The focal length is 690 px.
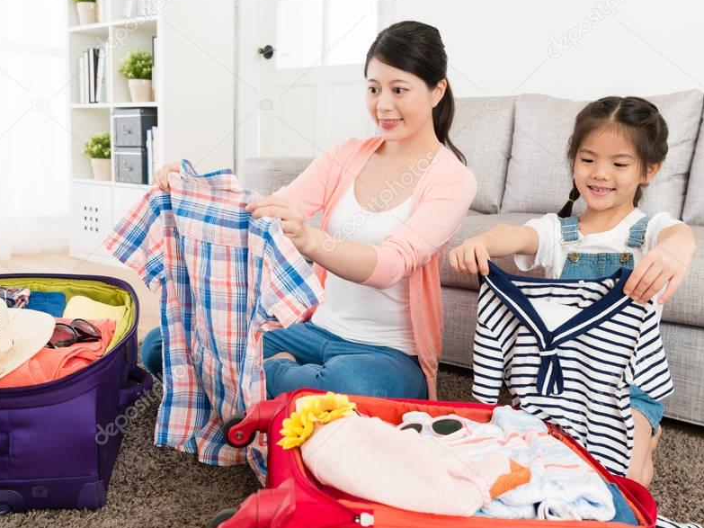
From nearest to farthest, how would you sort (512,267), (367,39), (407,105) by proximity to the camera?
(407,105) → (512,267) → (367,39)

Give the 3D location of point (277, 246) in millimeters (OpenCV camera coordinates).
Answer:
(-113, -26, 1039)

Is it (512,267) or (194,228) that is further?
(512,267)

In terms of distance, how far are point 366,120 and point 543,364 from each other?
226 centimetres

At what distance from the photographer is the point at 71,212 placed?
3.37 m

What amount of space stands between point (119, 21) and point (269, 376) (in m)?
2.39

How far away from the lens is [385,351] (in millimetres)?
1284

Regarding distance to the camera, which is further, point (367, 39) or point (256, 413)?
point (367, 39)

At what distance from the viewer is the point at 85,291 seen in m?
1.47

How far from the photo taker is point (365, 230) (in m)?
1.32

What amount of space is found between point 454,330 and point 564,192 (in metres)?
0.59

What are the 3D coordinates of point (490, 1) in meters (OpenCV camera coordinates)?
(0.56, -1.05, 2.77)

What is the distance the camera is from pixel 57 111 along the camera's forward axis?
3.45 meters

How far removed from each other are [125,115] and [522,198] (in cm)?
188

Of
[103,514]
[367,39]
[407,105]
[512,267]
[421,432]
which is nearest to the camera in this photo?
[421,432]

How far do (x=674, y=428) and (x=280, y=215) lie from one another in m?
1.08

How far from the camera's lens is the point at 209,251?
1131mm

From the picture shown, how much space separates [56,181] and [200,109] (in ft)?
3.07

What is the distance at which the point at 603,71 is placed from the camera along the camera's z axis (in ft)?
8.32

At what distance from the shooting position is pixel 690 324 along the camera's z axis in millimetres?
1530

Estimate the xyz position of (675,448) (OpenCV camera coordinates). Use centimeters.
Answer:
(66, 38, 145)

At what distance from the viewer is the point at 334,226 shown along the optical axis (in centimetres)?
137

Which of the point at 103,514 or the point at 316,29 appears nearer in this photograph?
the point at 103,514
